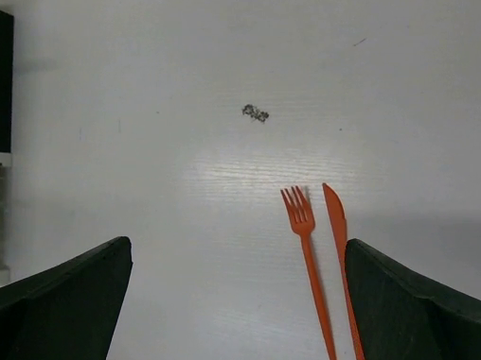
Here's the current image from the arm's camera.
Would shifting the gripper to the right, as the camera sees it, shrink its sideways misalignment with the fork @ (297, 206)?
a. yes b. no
a

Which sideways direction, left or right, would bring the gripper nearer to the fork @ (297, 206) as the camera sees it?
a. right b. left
a

